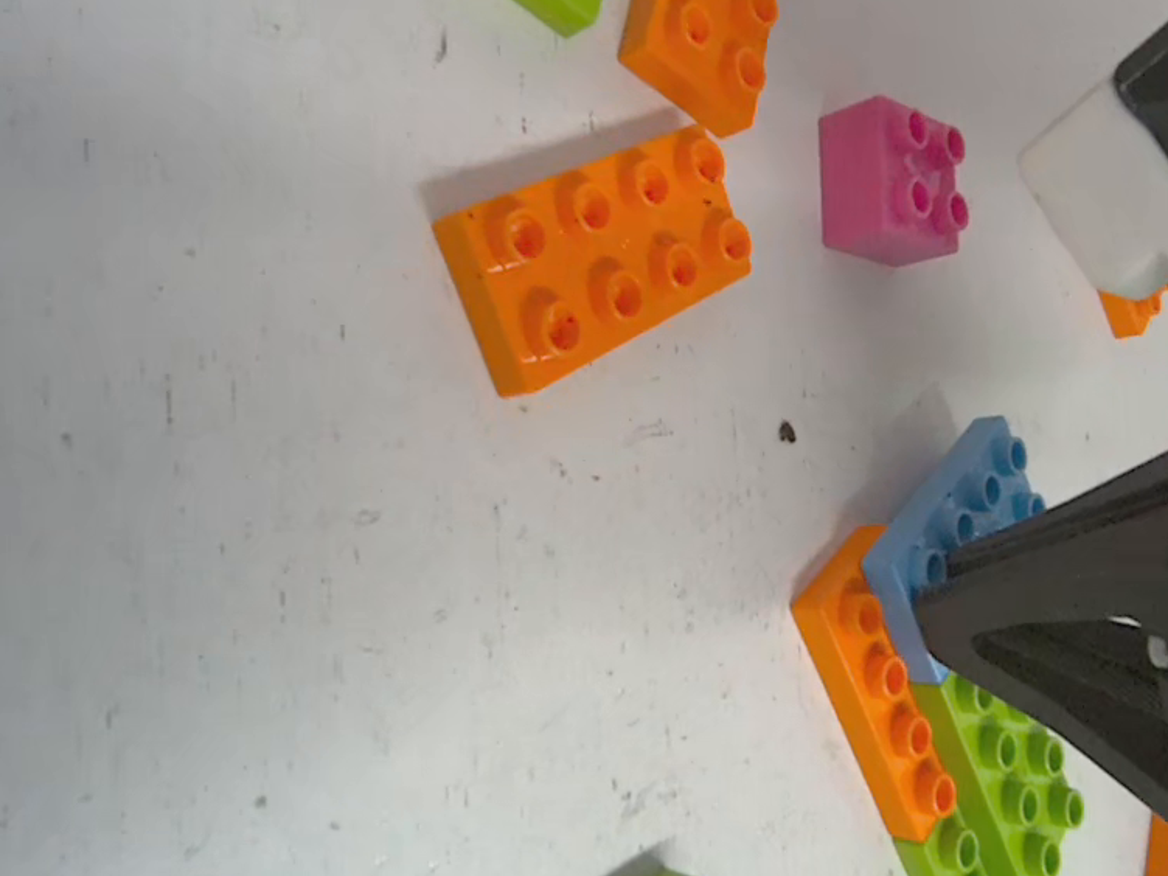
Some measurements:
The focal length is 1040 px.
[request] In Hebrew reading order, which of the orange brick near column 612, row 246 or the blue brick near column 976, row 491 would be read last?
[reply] the orange brick
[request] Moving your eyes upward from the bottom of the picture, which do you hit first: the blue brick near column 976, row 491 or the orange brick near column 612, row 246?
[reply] the blue brick
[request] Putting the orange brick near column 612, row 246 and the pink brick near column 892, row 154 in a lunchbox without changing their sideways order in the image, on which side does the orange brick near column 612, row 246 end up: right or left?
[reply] left
